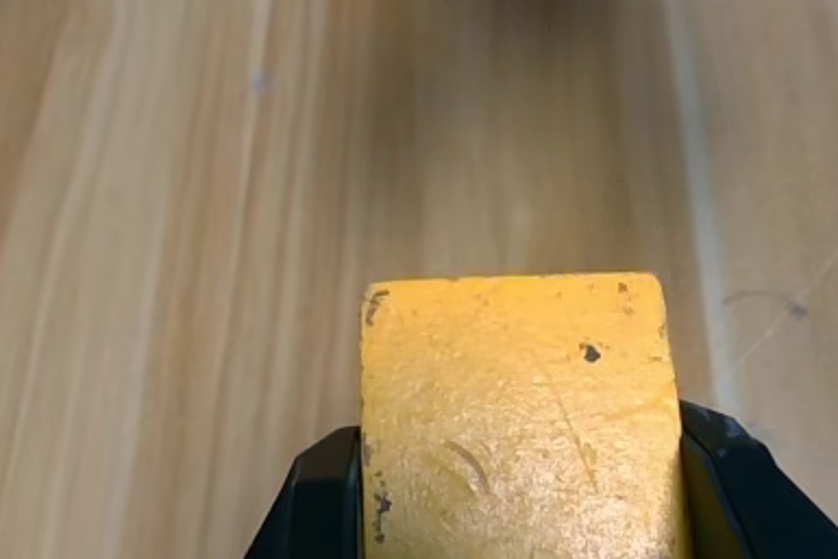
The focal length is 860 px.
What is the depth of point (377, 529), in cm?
10.0
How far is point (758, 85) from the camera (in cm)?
27.0
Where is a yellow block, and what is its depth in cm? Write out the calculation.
Location: (519, 394)
Edge pixels: (365, 446), (680, 435)
Size in pixels = sqrt((680 - 365)^2 + (446 - 435)^2) = 315 px
True size: about 3.7 cm
Depth = focal length * true size / size in pixels = 860 * 3.7 / 315 = 10.1 cm
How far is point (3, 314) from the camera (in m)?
0.268
